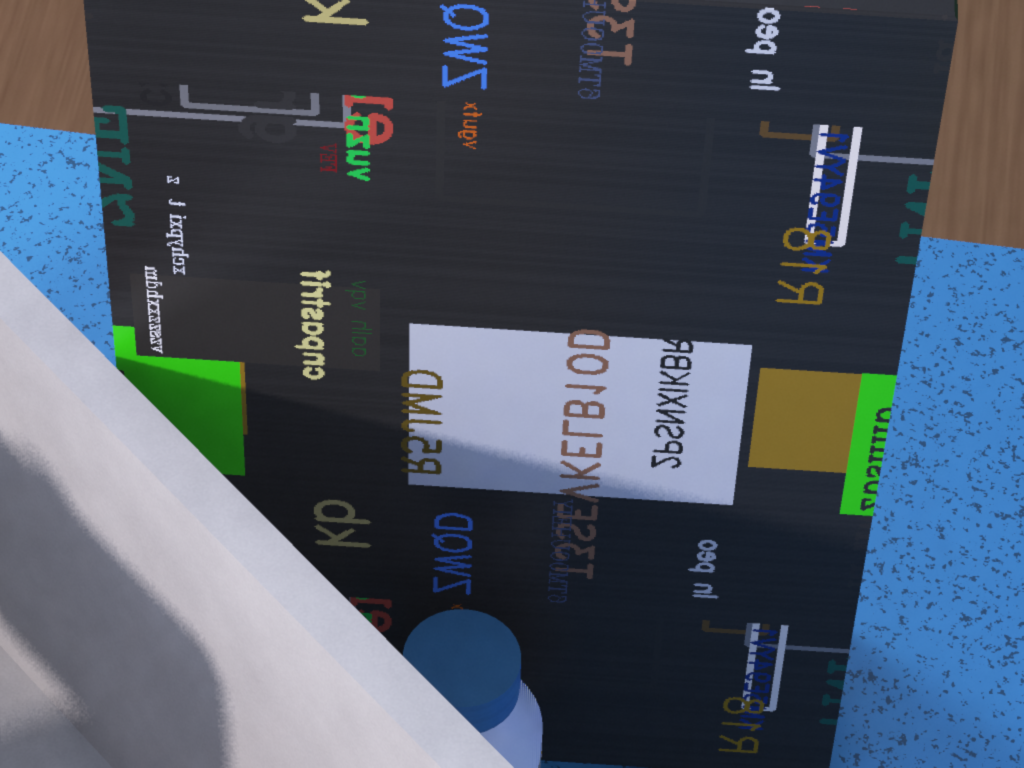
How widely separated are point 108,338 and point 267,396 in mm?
222

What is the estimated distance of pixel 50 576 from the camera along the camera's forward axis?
98.4 centimetres

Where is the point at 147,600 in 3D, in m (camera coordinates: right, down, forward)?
(-0.092, 0.055, 0.932)

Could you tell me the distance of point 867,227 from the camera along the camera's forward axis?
853 mm

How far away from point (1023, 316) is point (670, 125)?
33.8 centimetres

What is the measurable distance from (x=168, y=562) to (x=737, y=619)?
16.1cm

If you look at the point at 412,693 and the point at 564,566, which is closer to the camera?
the point at 412,693

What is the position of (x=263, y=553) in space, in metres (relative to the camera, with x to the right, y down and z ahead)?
(-0.058, 0.040, 0.869)

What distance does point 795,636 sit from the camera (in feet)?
3.219

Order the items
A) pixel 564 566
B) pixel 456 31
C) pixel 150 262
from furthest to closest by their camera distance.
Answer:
pixel 564 566 > pixel 150 262 > pixel 456 31

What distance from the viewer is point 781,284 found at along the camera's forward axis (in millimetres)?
870

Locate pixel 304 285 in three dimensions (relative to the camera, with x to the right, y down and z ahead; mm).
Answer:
(-49, -23, 881)

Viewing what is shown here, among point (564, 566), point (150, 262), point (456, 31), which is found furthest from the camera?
point (564, 566)

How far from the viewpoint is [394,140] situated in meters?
0.839

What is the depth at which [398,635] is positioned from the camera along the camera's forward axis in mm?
992

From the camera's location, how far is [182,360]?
90.6 cm

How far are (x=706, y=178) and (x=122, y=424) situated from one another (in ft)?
0.515

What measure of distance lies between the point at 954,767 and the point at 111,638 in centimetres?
24.3

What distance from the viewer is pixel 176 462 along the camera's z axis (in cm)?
88.5

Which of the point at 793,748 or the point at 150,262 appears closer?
the point at 150,262

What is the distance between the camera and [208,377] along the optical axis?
0.910m

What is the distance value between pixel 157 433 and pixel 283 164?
82 mm

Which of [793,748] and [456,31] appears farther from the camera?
[793,748]
